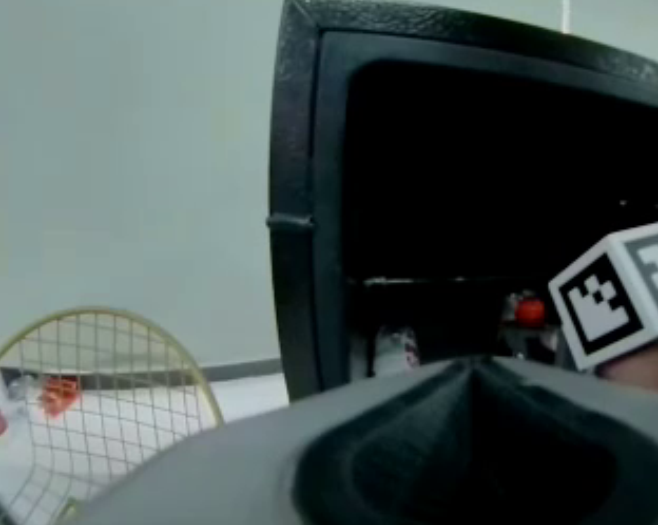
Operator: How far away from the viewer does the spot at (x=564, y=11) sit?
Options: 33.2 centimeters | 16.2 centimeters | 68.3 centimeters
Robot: 68.3 centimeters
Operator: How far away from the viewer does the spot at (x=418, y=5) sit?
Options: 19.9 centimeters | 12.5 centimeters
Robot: 12.5 centimeters
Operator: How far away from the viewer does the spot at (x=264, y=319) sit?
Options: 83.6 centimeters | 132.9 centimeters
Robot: 83.6 centimeters
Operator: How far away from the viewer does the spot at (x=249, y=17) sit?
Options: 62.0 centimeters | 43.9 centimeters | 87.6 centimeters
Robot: 62.0 centimeters
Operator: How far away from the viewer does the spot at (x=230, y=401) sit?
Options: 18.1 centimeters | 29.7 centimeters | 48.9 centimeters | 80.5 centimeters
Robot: 80.5 centimeters
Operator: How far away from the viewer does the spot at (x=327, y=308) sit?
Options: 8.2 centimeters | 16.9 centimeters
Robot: 16.9 centimeters
